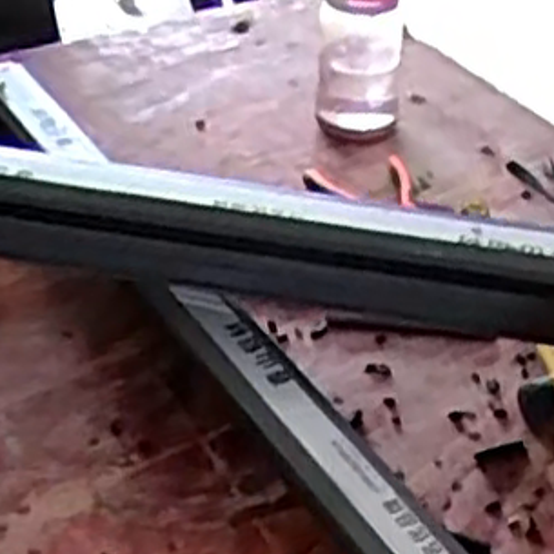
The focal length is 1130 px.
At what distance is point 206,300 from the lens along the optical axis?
764 millimetres

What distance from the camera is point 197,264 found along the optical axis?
0.756 metres

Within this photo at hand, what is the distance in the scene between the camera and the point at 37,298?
0.906 metres

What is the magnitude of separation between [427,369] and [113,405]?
0.230m

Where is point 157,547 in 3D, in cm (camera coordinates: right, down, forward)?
(-7.4, 16.7, 69.2)

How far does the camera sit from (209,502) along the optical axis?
0.724 m

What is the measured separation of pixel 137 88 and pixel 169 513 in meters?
0.606

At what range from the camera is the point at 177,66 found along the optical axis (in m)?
1.240

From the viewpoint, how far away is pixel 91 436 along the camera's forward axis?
77.6cm

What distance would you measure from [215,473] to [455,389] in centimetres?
18.9

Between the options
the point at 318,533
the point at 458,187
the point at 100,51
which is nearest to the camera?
the point at 318,533

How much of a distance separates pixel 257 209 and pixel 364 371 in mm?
175

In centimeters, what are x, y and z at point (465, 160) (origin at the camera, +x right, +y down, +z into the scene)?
(18.3, -11.2, 109.7)

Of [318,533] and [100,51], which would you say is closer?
[318,533]

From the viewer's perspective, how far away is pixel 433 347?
0.853m

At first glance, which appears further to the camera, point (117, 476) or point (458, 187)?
point (458, 187)

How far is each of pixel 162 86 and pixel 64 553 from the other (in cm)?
63.7

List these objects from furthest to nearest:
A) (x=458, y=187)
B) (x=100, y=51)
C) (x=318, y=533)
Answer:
1. (x=100, y=51)
2. (x=458, y=187)
3. (x=318, y=533)

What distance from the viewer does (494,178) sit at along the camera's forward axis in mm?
1079

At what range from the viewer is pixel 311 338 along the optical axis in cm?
86.2

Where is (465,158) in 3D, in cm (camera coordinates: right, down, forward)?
(18.4, -11.4, 110.3)

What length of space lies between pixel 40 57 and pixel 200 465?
589 mm

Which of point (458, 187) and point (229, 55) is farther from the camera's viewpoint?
point (229, 55)
